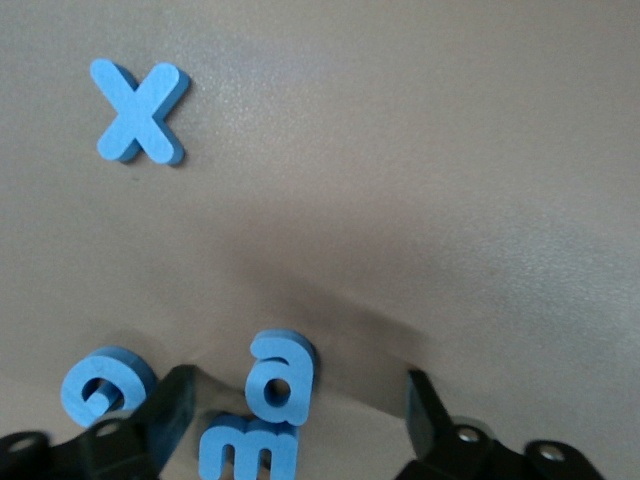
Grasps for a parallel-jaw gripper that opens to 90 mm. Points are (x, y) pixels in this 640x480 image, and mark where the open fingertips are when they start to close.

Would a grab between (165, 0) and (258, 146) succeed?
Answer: No

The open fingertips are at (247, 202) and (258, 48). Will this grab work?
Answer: No

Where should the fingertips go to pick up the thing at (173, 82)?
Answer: [[94, 40], [186, 183]]

